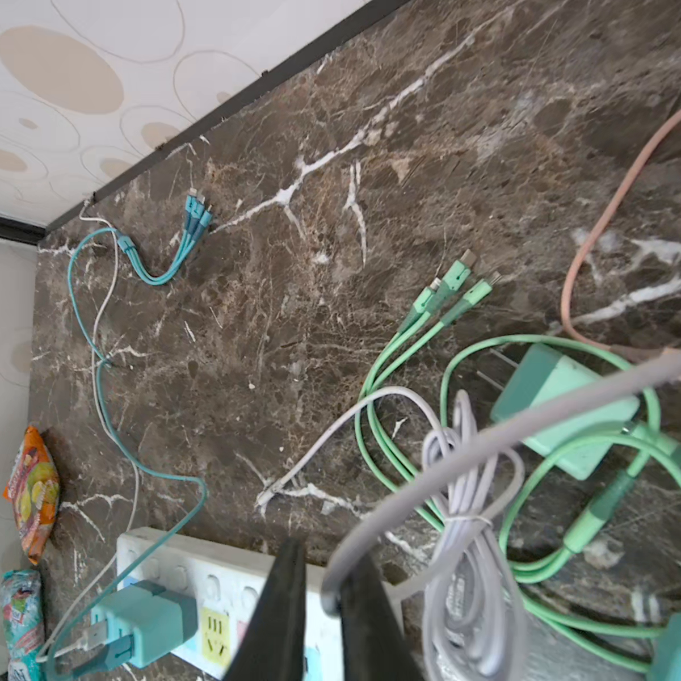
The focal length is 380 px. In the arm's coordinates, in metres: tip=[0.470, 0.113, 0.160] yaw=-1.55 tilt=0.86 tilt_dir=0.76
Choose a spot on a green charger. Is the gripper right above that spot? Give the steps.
Green charger: at (547, 374)
Going straight down, the gripper lands at: (466, 472)
Gap right in the picture ≈ 0.037 m
Gap up in the picture ≈ 0.043 m
Picture right, in the arm's axes = (cos(yaw), sin(yaw)) = (cos(-1.55), sin(-1.55)) = (0.021, -1.000)
Picture up, in the arm's axes = (-sin(yaw), cos(yaw)) = (1.000, 0.021)
Move = gap right × picture right + gap up × picture up = 0.037 × (0.021, -1.000) + 0.043 × (1.000, 0.021) = (0.044, -0.036) m
Target = tip + move = (0.470, 0.113) + (0.044, -0.036) = (0.514, 0.077) m
Length of the move = √(0.044² + (-0.036)²) = 0.057 m
Lined up (within 0.02 m)? 0.057 ≥ 0.02, so no
